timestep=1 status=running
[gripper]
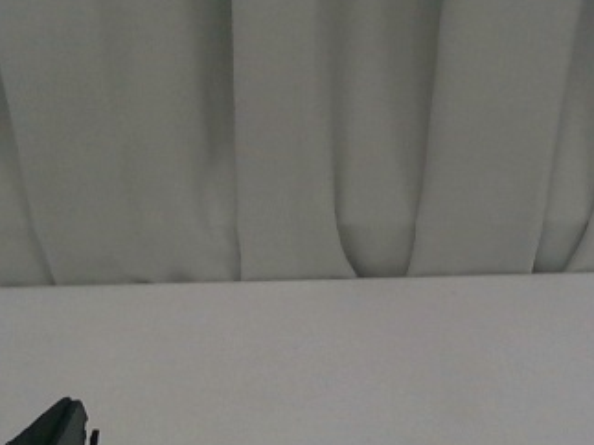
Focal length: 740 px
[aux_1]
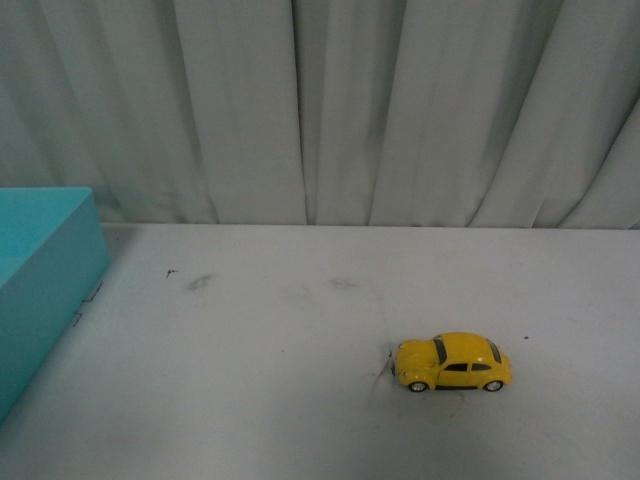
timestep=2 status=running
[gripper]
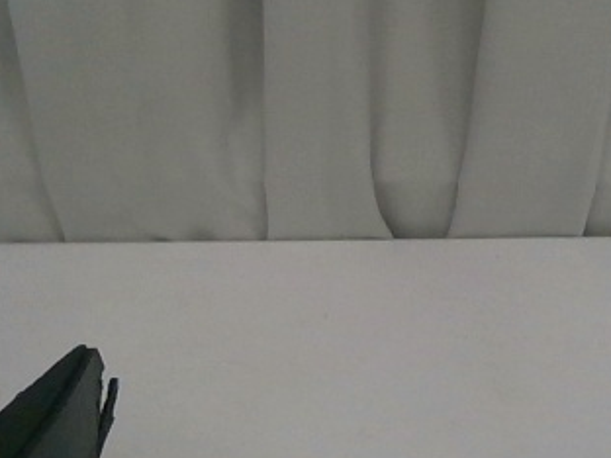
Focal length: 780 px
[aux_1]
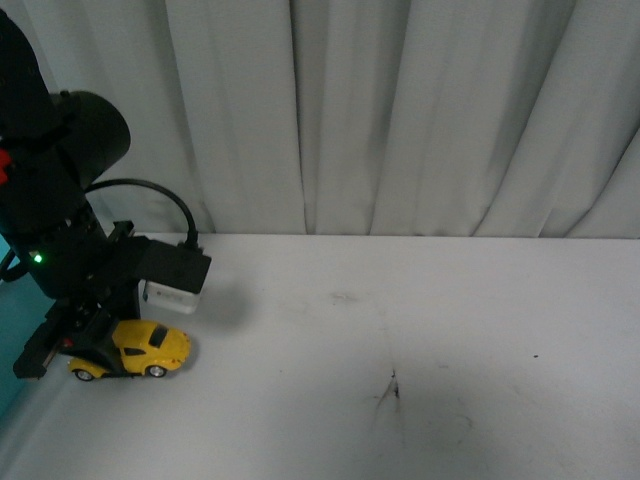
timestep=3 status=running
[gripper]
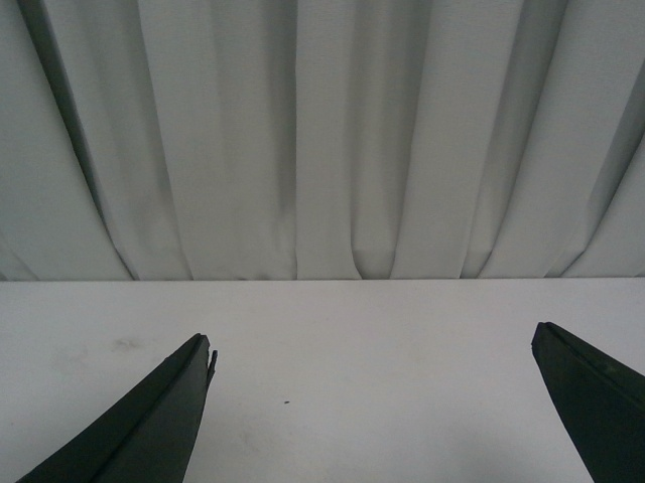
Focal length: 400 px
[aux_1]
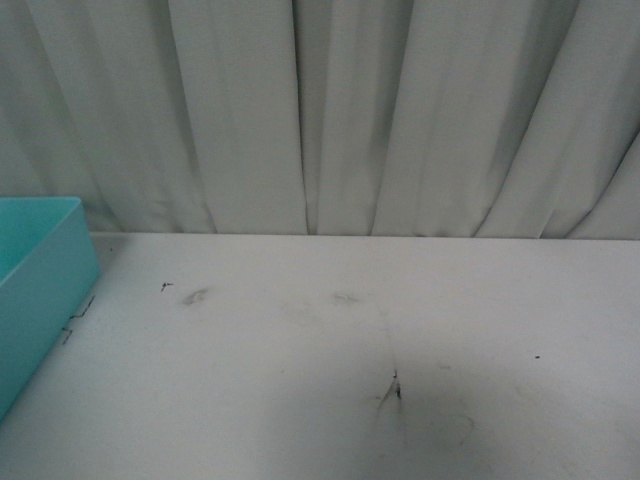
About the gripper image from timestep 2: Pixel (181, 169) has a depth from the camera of 495 mm.
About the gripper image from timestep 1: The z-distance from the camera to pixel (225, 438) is 424 mm.
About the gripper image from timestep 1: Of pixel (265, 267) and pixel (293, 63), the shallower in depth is pixel (293, 63).
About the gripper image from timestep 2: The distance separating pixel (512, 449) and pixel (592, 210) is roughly 190 mm.
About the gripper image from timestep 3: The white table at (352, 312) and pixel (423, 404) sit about 146 mm from each other.
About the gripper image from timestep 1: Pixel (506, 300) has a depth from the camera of 530 mm.
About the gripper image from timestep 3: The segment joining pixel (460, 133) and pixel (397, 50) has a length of 98 mm.
